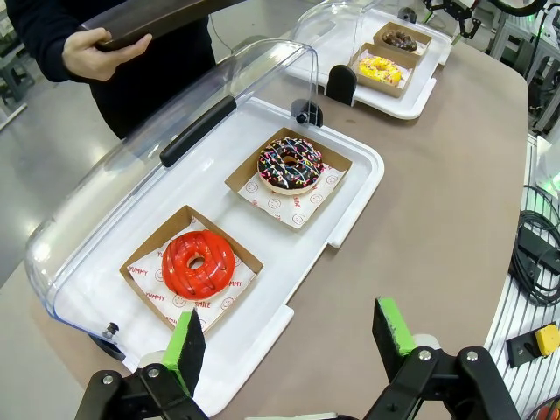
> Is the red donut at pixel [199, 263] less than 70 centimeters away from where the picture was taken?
yes
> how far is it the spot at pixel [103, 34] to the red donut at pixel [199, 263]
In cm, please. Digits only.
30.0
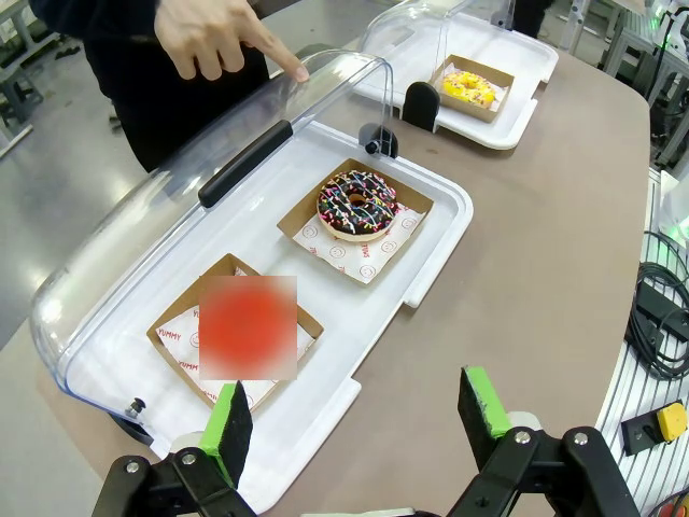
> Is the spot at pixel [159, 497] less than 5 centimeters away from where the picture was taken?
no
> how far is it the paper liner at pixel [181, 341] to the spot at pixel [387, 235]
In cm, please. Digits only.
26.6
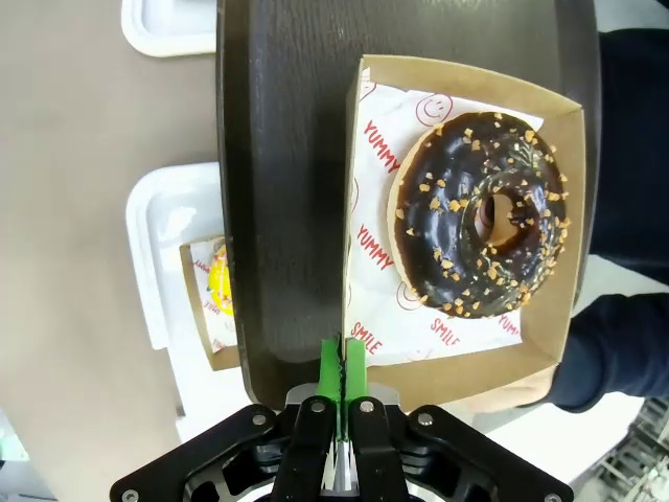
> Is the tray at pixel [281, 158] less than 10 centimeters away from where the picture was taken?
no
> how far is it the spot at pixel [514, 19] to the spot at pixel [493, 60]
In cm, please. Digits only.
4.2
